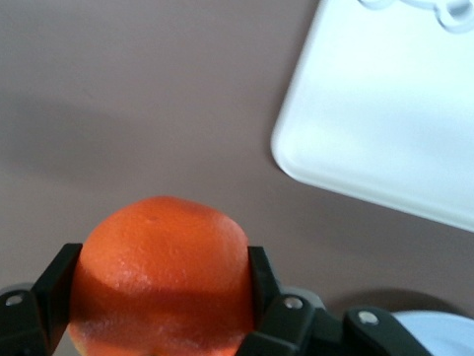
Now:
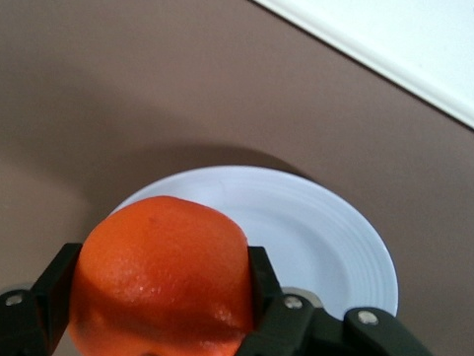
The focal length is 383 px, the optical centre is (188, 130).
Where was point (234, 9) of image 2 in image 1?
[374, 208]
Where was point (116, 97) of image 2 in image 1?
[301, 271]
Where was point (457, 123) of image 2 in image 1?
out of view
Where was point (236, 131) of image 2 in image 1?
[386, 279]
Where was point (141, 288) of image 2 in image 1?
moved
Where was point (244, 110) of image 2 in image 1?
[391, 266]
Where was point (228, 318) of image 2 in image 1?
moved
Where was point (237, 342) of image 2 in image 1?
moved
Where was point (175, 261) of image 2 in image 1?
moved
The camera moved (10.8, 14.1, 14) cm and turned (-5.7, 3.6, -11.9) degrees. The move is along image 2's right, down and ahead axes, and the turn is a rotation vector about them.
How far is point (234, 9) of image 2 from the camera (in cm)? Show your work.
In image 1: (374, 208)
Lens distortion: small
Corrected for the turn = (374, 208) rotated by (5.7, -3.6, 11.9) degrees = (327, 200)
Parallax in y = 200 - 9 = 191 px
Pixels from centre = 200 - 130 = 70 px
Depth = (focal length × move down - pixels from centre × move ahead) / parallax = (383 × 14.1 - 70 × 14) / 191 = (5400.3 - 980) / 191 = 4420.3 / 191 = 23.1 cm
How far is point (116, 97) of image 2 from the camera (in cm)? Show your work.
In image 1: (301, 271)
Lens distortion: small
Corrected for the turn = (301, 271) rotated by (5.7, -3.6, 11.9) degrees = (246, 244)
Parallax in y = 244 - 97 = 147 px
Pixels from centre = 244 - 130 = 114 px
Depth = (focal length × move down - pixels from centre × move ahead) / parallax = (383 × 14.1 - 114 × 14) / 147 = (5400.3 - 1596) / 147 = 3804.3 / 147 = 25.9 cm
